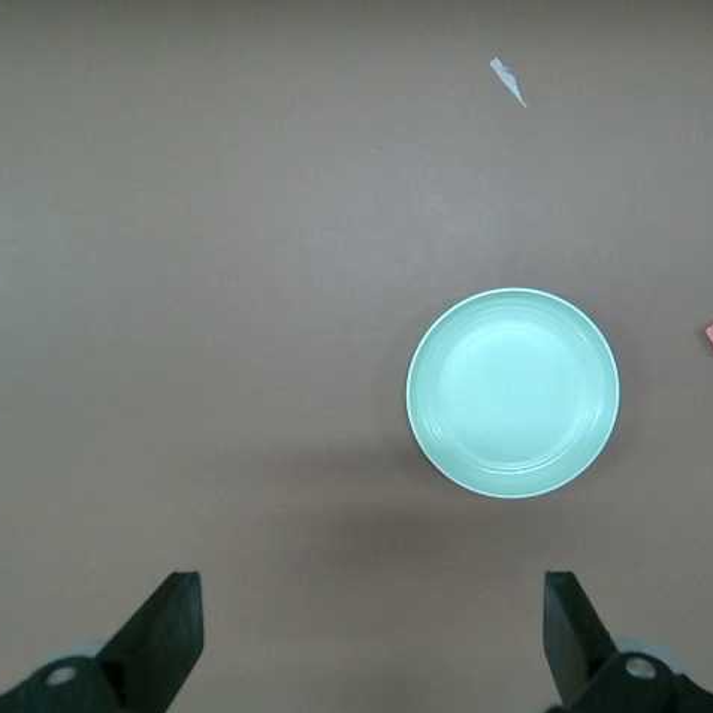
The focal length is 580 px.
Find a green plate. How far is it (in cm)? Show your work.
Pixel: (514, 377)
Edge pixels: (407, 393), (618, 393)
Span in the image = 618 − 407 = 211 px
Actual span ≈ 19.6 cm
Distance = focal length × actual span ÷ span in the image = 580 × 19.6 ÷ 211 = 53.9 cm
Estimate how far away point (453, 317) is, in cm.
54.1
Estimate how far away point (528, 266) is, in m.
0.56
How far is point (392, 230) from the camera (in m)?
0.56
